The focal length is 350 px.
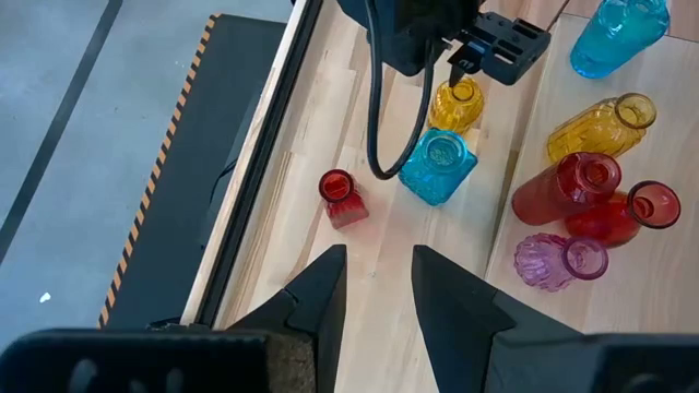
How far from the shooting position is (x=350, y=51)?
1.745 feet

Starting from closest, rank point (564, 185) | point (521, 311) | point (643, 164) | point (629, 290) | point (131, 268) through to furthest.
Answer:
point (521, 311), point (564, 185), point (629, 290), point (643, 164), point (131, 268)

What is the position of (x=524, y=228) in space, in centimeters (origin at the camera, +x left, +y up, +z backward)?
(-20.0, -3.4, -40.8)

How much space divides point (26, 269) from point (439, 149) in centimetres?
177.3

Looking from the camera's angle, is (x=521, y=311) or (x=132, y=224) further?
(x=132, y=224)

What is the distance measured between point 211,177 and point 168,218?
0.23m

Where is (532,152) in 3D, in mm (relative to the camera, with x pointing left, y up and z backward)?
(-221, 58, -430)

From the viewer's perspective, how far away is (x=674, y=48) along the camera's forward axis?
0.44 metres

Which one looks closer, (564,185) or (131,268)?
(564,185)

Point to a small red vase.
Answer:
(341, 195)

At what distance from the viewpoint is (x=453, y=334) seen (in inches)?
2.93

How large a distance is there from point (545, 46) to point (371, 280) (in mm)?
314

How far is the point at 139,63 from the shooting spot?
157.7 centimetres

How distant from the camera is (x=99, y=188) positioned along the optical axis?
1.46 meters

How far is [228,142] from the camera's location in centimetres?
142.5

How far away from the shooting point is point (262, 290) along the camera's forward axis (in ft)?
1.52

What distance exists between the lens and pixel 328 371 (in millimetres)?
71

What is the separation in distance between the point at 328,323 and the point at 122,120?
1791 mm
